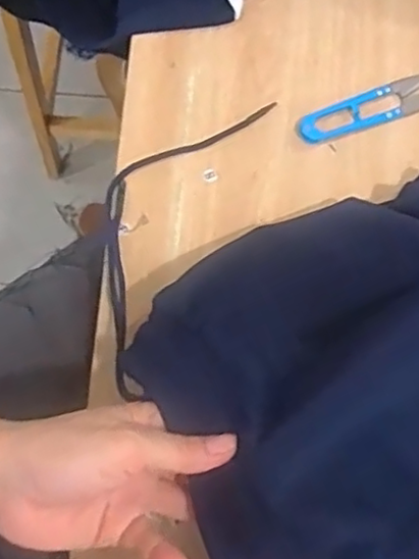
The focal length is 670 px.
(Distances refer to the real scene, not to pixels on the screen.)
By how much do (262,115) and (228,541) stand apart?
307 mm

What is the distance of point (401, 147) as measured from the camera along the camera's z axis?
497 millimetres

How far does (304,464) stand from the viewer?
1.121 feet

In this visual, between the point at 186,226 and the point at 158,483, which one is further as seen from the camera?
the point at 186,226

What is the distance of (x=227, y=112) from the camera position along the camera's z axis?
0.504 metres

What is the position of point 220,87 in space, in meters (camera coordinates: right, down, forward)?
(0.009, -0.148, 0.508)

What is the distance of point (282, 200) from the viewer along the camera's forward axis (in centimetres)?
49.4

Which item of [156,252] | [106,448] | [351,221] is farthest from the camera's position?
[156,252]

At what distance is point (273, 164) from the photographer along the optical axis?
49.9 centimetres

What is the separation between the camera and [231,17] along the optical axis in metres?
0.517

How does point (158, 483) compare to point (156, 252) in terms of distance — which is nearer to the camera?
point (158, 483)

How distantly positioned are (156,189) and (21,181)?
91.8 centimetres

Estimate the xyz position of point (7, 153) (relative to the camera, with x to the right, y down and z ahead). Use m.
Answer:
(-0.404, -0.254, 1.353)

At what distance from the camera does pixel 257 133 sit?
50.2 centimetres

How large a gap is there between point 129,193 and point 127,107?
7.1 cm

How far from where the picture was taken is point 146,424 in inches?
13.69

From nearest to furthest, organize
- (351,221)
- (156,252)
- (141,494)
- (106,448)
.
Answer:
(106,448) < (141,494) < (351,221) < (156,252)

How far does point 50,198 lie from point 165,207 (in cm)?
88.5

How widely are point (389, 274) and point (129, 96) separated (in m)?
0.248

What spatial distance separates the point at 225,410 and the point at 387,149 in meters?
0.258

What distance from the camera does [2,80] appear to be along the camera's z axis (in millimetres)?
1341

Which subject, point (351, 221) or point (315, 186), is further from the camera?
point (315, 186)

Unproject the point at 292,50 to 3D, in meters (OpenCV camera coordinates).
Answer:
(0.065, -0.181, 0.516)
